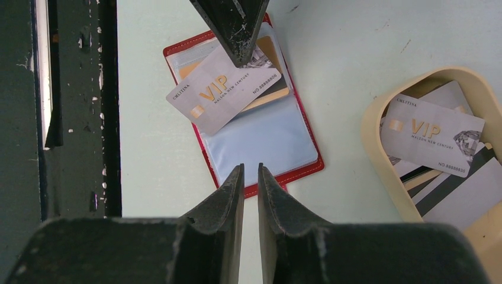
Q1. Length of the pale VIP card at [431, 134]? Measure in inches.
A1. about 3.3in

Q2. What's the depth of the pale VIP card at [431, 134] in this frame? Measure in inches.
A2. about 8.6in

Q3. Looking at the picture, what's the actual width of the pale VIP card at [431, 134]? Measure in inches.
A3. about 2.1in

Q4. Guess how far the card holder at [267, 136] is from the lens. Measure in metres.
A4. about 0.241m

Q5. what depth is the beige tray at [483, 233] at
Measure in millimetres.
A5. about 249mm

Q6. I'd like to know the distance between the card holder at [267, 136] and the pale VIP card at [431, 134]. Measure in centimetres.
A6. about 14.3cm

